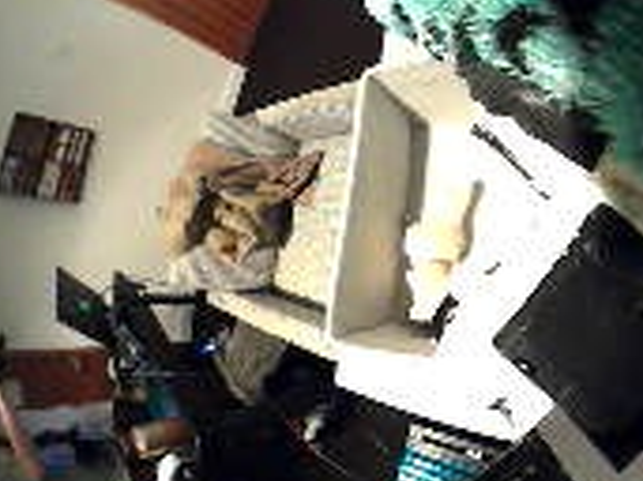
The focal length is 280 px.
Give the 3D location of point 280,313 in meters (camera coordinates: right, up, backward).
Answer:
(-0.132, -0.225, -0.868)

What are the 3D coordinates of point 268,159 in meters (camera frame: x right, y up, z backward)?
(-0.198, 0.297, -1.037)

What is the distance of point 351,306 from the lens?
1.064 ft

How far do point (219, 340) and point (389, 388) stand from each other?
1275 millimetres

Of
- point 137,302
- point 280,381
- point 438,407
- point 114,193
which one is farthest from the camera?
point 114,193

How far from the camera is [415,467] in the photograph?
0.404 metres

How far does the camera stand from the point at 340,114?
0.888 meters

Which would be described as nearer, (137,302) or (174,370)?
(174,370)

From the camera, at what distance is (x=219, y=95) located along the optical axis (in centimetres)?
247.5

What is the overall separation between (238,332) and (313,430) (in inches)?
22.25

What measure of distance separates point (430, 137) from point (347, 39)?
5.950 ft

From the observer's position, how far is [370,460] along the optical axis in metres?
1.184

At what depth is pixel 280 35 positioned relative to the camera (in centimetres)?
232.1

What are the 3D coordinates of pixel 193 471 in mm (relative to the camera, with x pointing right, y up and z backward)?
(-375, -610, -598)

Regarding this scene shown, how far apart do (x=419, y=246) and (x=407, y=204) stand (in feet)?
0.358

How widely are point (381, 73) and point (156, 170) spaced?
2.392m

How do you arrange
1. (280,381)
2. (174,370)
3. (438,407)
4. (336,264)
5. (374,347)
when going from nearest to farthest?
(374,347) < (336,264) < (438,407) < (174,370) < (280,381)

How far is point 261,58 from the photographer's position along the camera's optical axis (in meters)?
2.443

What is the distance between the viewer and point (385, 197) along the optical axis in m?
0.373

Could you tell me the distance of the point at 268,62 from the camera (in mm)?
2335

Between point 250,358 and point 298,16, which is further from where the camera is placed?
point 298,16

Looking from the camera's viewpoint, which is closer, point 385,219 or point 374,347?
point 374,347

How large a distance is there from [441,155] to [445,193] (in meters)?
0.062
